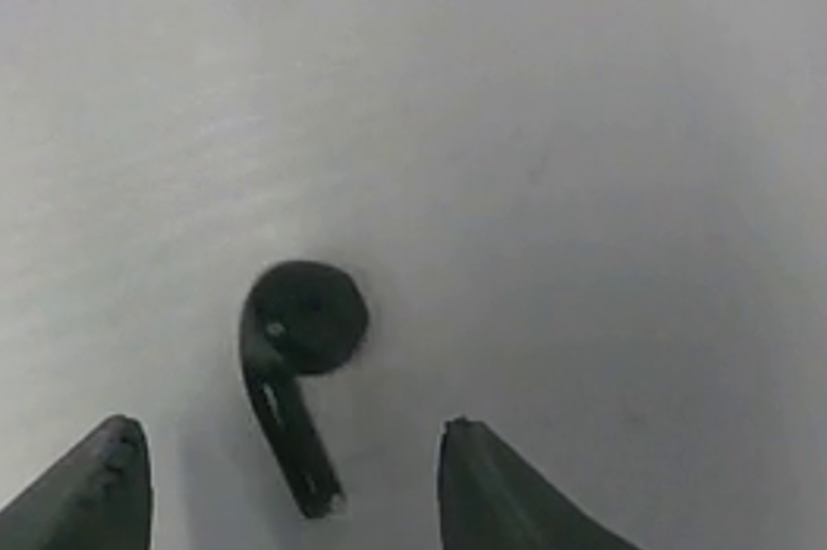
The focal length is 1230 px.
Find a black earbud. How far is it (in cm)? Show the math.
Location: (306, 322)
Opposite edges: (282, 468), (314, 263)
Size in pixels = sqrt((314 - 282)**2 + (468 - 263)**2) = 207 px
Physical size ~ 2.7 cm
Depth = focal length * physical size / size in pixels = 1230 * 2.7 / 207 = 16.0 cm
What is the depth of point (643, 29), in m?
0.163
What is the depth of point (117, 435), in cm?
13.9
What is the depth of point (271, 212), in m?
0.166
